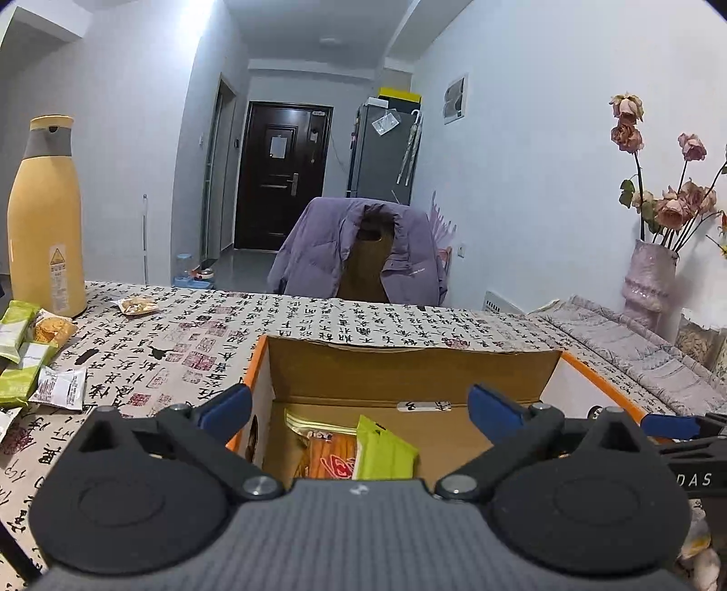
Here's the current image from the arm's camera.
Operator: Is the counter at x=191, y=346 nearer the camera than the green pack at x=384, y=450 is?
(A) Yes (B) No
Robot: (B) No
Operator: If I'm looking through this camera, how far away is the open box at x=409, y=368?
(A) 8.3 cm (B) 31.9 cm (C) 13.0 cm (D) 20.4 cm
Robot: (B) 31.9 cm
Operator: What's the range from the camera to the orange pack at x=325, y=459?
(A) 48.3 cm (B) 10.1 cm (C) 22.1 cm
Robot: (C) 22.1 cm
Operator: Estimate the extra distance from the camera to the surface at x=166, y=192 compared with the surface at x=649, y=249.
(A) 286.9 cm (B) 167.1 cm
Robot: (B) 167.1 cm
